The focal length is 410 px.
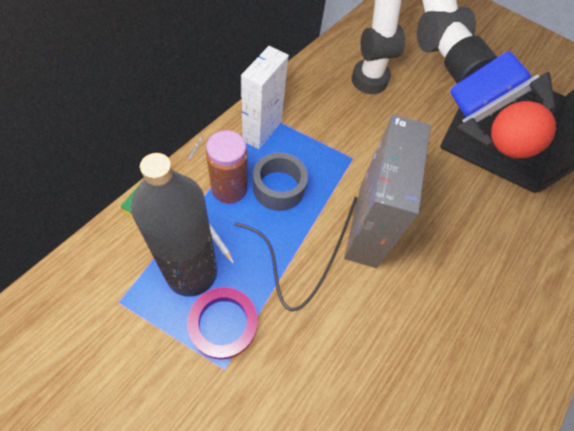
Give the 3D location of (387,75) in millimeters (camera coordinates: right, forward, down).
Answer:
(227, 919, -315)

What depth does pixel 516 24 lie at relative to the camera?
1.11 meters

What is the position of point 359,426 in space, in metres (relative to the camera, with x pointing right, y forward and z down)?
(0.107, 0.603, 0.314)

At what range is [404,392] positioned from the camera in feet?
2.07

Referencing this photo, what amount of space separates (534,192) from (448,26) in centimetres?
39.6

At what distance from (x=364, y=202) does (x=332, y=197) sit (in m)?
0.14

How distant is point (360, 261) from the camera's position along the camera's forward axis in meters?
0.72

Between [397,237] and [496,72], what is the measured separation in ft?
0.91

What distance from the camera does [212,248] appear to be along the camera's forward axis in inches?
23.56

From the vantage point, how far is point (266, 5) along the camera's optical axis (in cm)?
124.4

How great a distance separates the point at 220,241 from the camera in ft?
2.35

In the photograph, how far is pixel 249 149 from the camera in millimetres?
830

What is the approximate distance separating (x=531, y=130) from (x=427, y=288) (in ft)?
1.04

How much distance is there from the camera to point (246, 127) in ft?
2.62

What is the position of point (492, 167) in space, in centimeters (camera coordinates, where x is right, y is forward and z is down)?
(42.8, 84.7, -10.0)

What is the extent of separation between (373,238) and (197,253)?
0.27 meters

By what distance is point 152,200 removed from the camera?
1.462 feet
